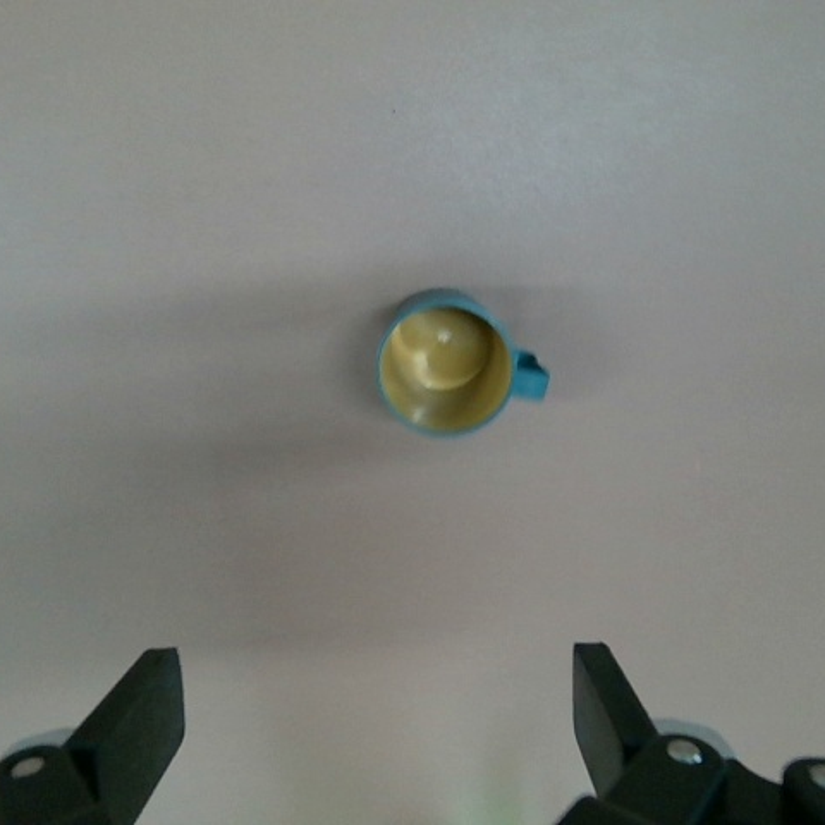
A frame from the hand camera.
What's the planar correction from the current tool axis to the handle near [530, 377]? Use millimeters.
right by 86 mm, up by 52 mm

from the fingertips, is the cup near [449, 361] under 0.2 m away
no

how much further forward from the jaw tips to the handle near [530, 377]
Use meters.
0.29 m

